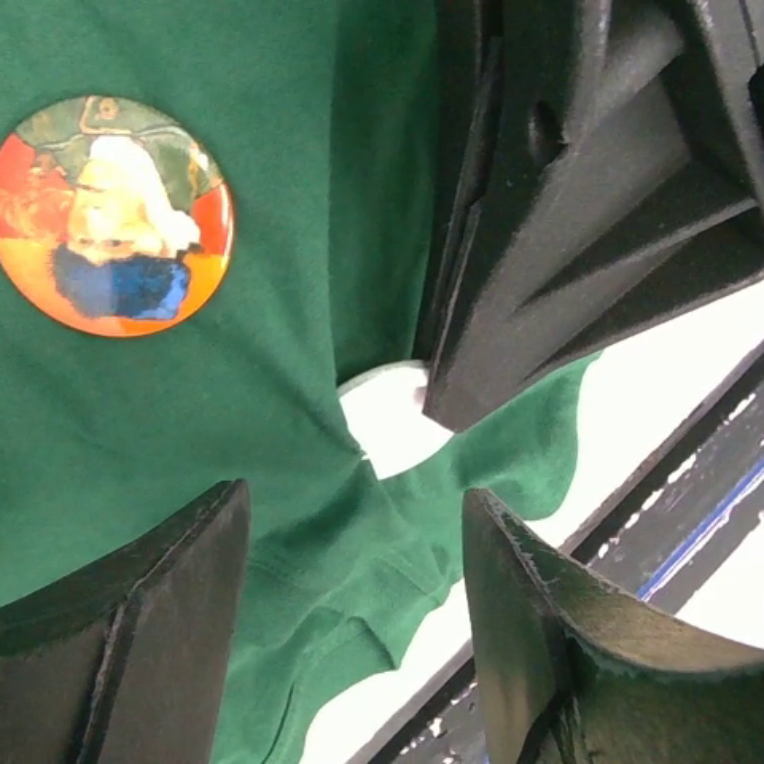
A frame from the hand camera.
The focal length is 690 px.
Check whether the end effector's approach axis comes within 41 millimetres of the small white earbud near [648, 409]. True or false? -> no small white earbud in this image
Point to a round brooch. -> [112, 215]
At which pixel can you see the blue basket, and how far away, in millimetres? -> no blue basket in this image
